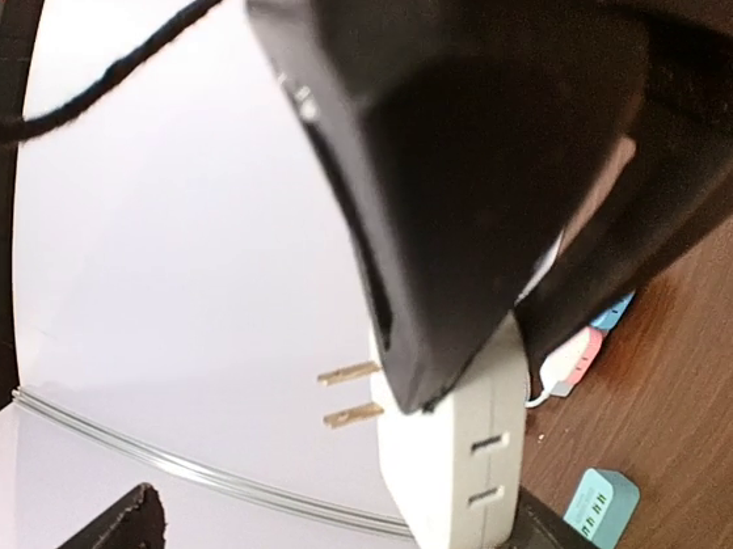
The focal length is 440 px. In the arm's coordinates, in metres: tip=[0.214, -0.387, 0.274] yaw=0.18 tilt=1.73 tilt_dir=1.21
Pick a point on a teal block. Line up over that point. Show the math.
Teal block: pixel (606, 498)
Going straight down, the gripper lands at: (417, 537)
Error right in the image ≈ -0.016 m (measured in the arm's xy plane; from this camera angle, the point appears right of the landing spot)
Error up in the image ≈ 0.195 m
Image right, in the arm's axes = (cos(yaw), sin(yaw)) = (cos(0.18), sin(0.18)) = (0.984, 0.179)
Image up, in the arm's axes = (-sin(yaw), cos(yaw)) = (-0.179, 0.984)
Move = error right × image right + error up × image up = -0.016 × (0.984, 0.179) + 0.195 × (-0.179, 0.984) = (-0.051, 0.189) m
Goal = tip + move = (0.214, -0.387) + (-0.051, 0.189) = (0.163, -0.198) m
Length of the move = √((-0.051)² + 0.189²) = 0.196 m
Lined up to begin with (within 0.02 m)? 0.196 ≥ 0.02, so no
